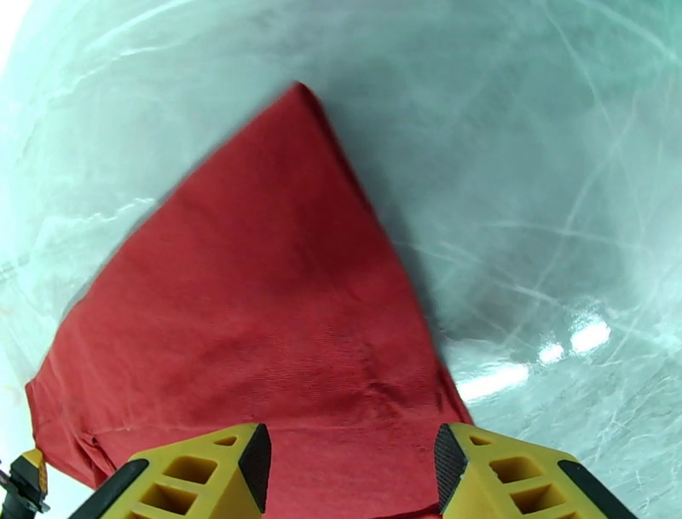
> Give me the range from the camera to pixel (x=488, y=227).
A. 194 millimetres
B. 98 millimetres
B.
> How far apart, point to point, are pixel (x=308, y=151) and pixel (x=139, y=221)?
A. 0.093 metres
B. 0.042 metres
A.
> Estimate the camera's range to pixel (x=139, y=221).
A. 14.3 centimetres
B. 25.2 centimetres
A.
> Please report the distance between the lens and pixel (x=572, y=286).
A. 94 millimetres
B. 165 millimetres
A.
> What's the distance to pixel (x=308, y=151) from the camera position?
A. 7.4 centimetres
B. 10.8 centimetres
B.
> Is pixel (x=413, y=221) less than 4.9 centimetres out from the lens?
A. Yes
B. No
B.
